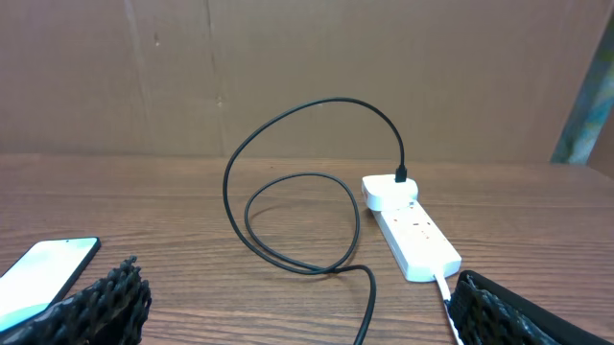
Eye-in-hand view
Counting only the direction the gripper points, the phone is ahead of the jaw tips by 17cm.
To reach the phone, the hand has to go left.
